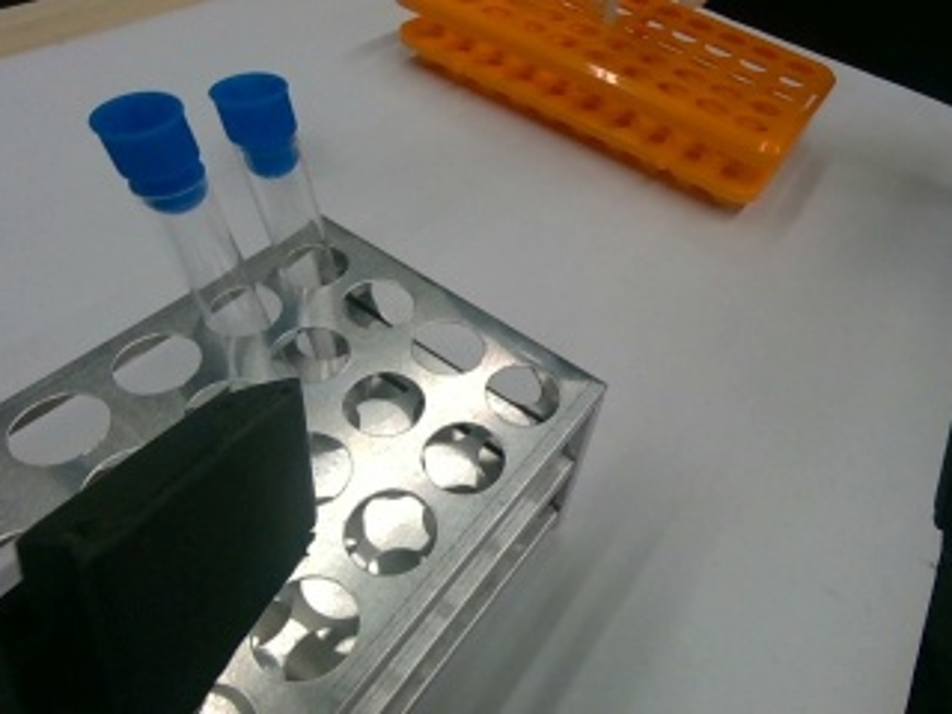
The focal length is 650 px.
> Estimate the blue cap located at (251,96)'s real width, not how big it looks in the image. Measure in centimeters. Number only.
1.4
> Need to know the nearer one: the orange rack or the blue cap located at (251,96).
blue cap
> How long would a straight line from the blue cap located at (251,96) to the orange rack located at (673,87) be? Measure in centimeters. Number only.
25.2
